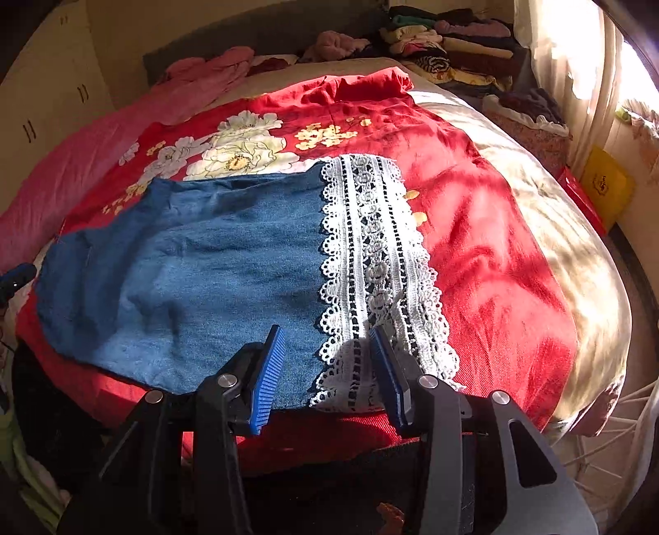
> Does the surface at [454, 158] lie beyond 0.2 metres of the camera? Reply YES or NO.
YES
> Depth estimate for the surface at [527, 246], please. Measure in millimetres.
176 millimetres
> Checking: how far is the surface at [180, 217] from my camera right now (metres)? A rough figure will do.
0.23 metres
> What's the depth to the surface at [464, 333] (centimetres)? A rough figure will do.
12 centimetres
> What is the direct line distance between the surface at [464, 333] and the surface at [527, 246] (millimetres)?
136 millimetres
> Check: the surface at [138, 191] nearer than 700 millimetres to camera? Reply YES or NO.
YES
